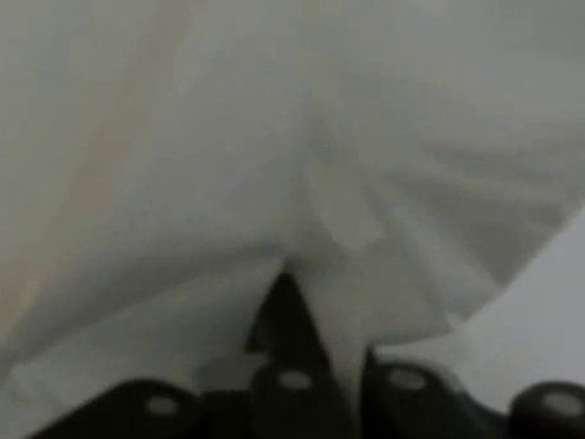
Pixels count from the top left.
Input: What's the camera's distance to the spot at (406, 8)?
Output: 16.4cm
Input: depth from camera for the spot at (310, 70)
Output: 16.4cm
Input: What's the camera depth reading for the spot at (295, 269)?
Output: 16.9cm
